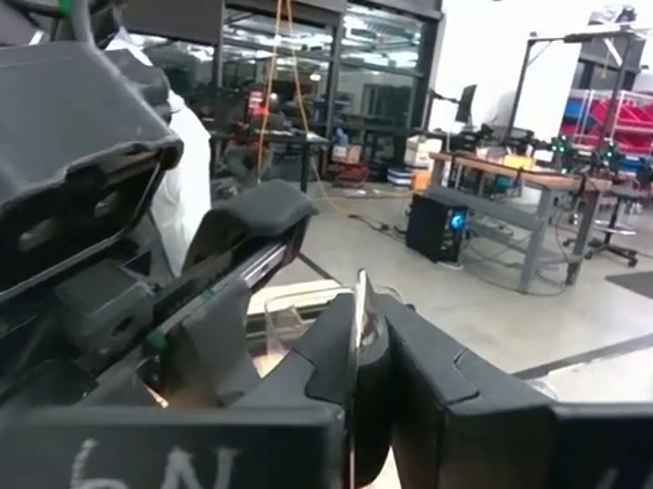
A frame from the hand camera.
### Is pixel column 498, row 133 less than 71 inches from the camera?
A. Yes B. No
B.

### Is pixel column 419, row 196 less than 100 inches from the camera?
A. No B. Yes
A.

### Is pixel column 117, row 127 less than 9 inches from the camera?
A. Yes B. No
A.

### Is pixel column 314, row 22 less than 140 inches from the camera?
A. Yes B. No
B.

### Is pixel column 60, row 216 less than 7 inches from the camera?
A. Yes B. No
A.

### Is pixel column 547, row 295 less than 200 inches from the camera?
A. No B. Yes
B.

